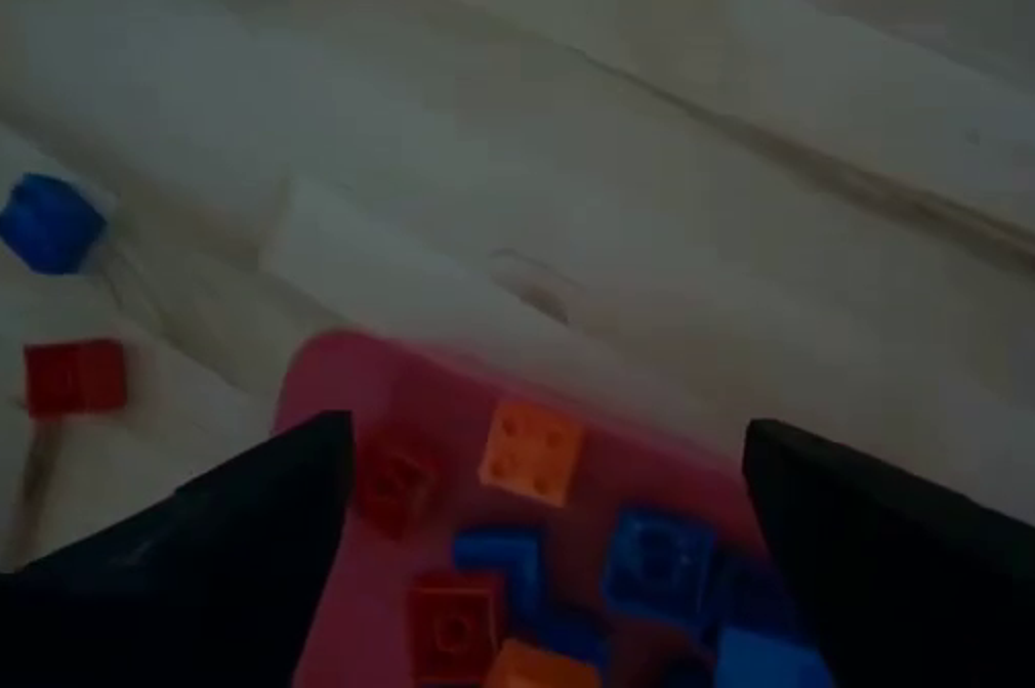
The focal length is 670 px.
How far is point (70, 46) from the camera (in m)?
0.307
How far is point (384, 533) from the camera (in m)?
0.247
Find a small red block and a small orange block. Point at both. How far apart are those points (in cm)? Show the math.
Small red block: pixel (453, 598), depth ≈ 22.5 cm
Small orange block: pixel (535, 439), depth ≈ 23.3 cm
Gap across the image ≈ 6.0 cm
Depth gap = 23.3 - 22.5 = 0.8 cm
Distance = √(gap across the image² + depth gap²) = √(6.0² + 0.8²) = 6.1 cm
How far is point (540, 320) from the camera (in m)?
0.254
